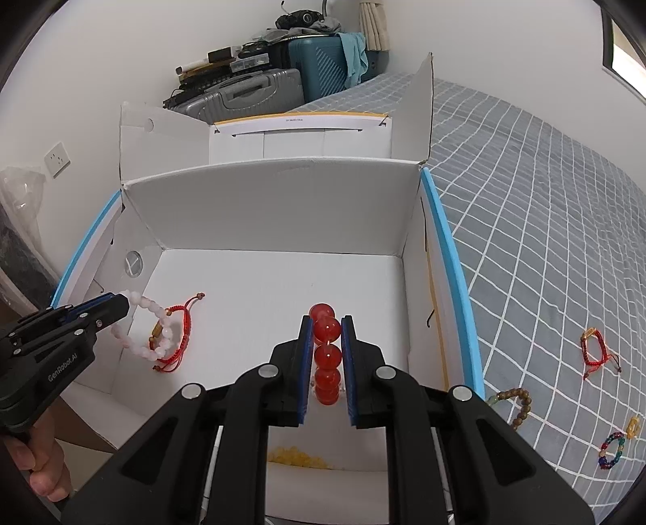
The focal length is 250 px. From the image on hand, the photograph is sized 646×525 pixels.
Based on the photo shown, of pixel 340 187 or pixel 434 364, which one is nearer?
pixel 434 364

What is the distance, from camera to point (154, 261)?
282 mm

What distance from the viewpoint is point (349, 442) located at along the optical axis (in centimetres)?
16.3

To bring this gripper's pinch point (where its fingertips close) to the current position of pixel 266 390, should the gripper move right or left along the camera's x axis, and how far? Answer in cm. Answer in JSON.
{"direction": "left", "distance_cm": 2.1}

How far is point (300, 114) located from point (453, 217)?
308 mm

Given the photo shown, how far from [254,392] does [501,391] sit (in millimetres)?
225

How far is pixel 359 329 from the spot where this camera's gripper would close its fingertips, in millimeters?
104

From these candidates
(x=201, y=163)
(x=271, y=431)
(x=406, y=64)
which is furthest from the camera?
(x=406, y=64)

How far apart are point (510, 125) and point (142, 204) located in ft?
3.17

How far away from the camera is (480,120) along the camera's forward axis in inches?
23.41

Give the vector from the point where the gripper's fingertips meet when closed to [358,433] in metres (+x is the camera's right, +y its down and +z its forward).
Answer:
(0.023, 0.103, 0.039)

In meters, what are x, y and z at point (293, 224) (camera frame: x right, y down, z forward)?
(-0.037, -0.039, 0.252)

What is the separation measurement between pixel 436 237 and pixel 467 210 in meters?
0.25

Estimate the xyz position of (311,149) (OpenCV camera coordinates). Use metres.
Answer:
(-0.032, -0.196, 0.400)

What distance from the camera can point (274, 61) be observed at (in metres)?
0.67

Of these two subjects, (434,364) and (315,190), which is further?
(315,190)

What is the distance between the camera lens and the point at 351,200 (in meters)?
0.22

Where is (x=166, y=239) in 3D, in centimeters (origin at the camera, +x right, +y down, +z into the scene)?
(-22.2, -3.2, 28.5)

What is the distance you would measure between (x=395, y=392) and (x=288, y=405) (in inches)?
1.27

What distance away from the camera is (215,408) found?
0.06 meters

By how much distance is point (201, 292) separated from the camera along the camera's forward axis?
0.850ft

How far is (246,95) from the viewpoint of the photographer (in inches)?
23.84

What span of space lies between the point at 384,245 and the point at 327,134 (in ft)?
0.81

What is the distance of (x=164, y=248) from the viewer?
30.0 cm

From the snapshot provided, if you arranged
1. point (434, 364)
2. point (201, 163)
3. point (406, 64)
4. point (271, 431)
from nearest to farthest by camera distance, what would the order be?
point (434, 364) < point (271, 431) < point (201, 163) < point (406, 64)

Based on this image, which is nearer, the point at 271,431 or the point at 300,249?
the point at 271,431

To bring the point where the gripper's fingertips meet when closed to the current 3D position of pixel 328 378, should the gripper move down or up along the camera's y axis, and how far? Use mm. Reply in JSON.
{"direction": "down", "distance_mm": 21}
